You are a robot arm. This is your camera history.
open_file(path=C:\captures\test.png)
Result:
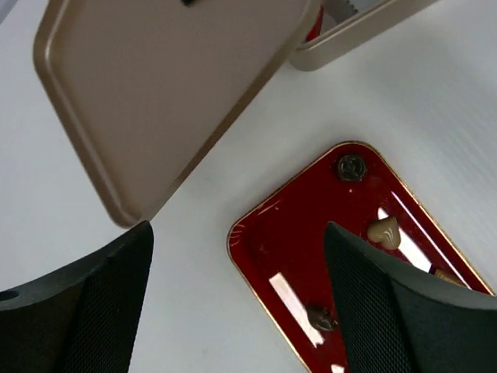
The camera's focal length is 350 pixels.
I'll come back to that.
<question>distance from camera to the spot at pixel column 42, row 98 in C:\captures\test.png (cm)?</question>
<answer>43.6 cm</answer>
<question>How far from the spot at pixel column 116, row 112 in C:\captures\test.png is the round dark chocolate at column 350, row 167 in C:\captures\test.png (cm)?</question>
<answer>19.3 cm</answer>
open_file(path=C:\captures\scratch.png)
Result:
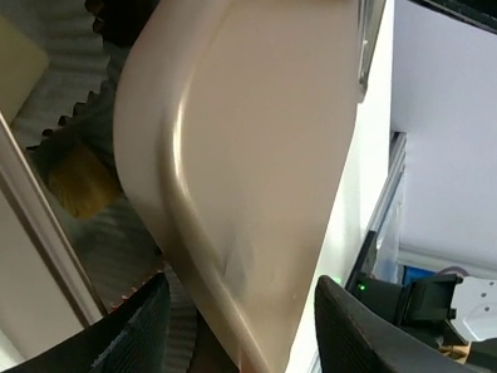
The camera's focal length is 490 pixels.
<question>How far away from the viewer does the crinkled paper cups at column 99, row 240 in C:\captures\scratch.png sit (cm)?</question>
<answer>19.7 cm</answer>
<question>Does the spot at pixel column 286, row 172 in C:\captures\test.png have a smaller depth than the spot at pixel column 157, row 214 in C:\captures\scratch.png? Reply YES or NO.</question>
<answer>NO</answer>
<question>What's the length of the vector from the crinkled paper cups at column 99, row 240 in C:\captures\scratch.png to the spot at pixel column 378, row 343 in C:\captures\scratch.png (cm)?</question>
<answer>13.7 cm</answer>
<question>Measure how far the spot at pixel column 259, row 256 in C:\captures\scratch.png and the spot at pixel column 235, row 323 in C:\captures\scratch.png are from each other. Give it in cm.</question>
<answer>2.3 cm</answer>
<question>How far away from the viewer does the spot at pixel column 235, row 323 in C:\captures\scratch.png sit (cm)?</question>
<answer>15.2 cm</answer>
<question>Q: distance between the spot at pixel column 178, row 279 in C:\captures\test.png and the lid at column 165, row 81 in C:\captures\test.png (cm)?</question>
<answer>23.9 cm</answer>
